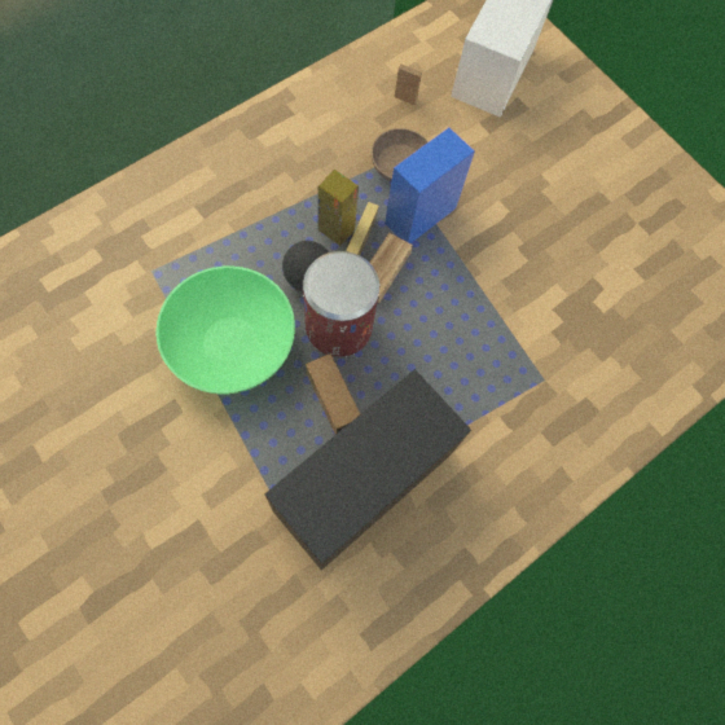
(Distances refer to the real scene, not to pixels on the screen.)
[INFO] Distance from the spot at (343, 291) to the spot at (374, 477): 18.0 centimetres
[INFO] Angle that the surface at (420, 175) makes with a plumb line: 90 deg
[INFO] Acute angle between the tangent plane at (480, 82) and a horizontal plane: 90 deg
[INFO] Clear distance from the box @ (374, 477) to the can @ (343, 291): 7.3 centimetres
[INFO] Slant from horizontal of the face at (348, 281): 0 deg
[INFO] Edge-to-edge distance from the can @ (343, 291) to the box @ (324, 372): 0.7 centimetres
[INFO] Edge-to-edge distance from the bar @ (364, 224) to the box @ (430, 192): 1.1 centimetres
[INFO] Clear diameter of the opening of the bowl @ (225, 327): 13.7 centimetres
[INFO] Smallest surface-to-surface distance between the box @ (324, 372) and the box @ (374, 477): 0.9 centimetres
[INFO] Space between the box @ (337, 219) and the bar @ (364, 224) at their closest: 0.5 centimetres
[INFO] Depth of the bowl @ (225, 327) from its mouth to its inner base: 4.1 centimetres
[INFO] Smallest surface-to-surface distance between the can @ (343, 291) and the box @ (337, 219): 6.4 centimetres
